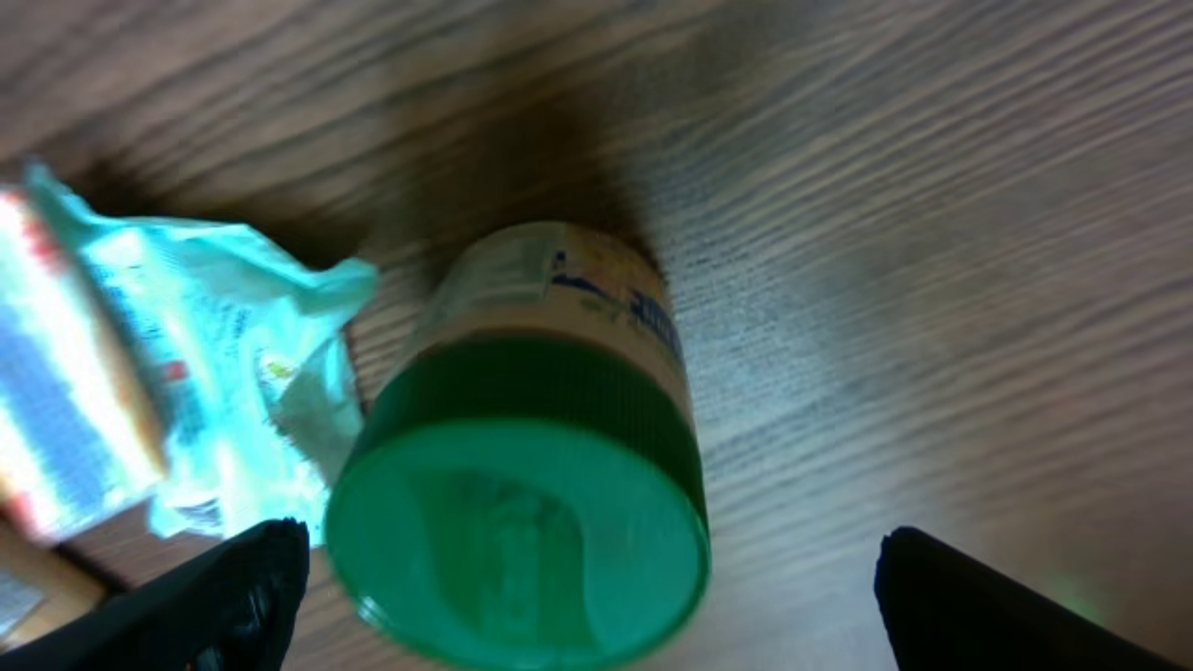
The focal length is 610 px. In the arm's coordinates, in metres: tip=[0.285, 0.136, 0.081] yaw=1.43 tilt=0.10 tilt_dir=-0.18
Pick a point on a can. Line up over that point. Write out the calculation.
Can: pixel (515, 524)
Going straight down, the gripper lands at: (590, 533)
Gap right in the picture ≈ -0.012 m
Gap up in the picture ≈ 0.001 m
Picture right, in the arm's axes = (cos(yaw), sin(yaw)) = (cos(1.43), sin(1.43)) = (0.140, 0.990)
Picture up, in the arm's axes = (-sin(yaw), cos(yaw)) = (-0.990, 0.140)
Move = gap right * picture right + gap up * picture up = -0.012 * (0.140, 0.990) + 0.001 * (-0.990, 0.140) = (-0.003, -0.012) m
Goal = tip + move = (0.285, 0.136) + (-0.003, -0.012) = (0.282, 0.124) m
Distance to move = sqrt((-0.003)^2 + (-0.012)^2) = 0.012 m
Lined up to begin with (within 0.02 m)? 0.012 < 0.02, so yes
